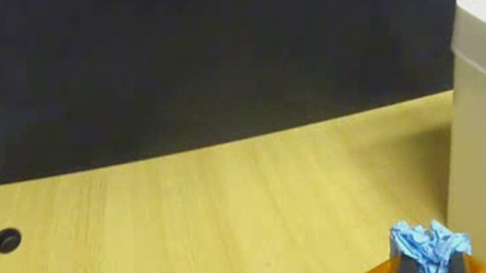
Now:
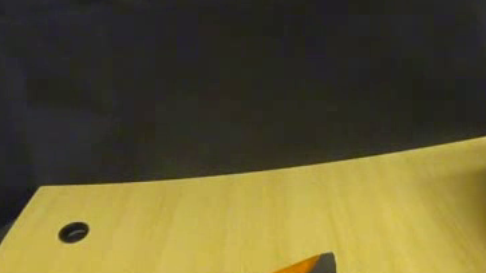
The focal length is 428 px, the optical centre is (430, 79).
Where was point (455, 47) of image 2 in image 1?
[389, 11]
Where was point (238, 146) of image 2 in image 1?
[165, 128]
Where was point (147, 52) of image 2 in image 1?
[67, 31]
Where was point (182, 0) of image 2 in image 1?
out of view
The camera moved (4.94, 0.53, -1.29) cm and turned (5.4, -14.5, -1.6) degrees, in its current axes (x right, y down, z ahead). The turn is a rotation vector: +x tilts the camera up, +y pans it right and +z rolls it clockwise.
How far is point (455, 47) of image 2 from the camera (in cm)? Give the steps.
Same point in image 1: (389, 11)
Lens distortion: too large to triangulate
Depth: about 55.6 cm
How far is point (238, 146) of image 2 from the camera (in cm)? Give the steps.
Same point in image 1: (165, 128)
Lens distortion: too large to triangulate
Depth: about 52.4 cm
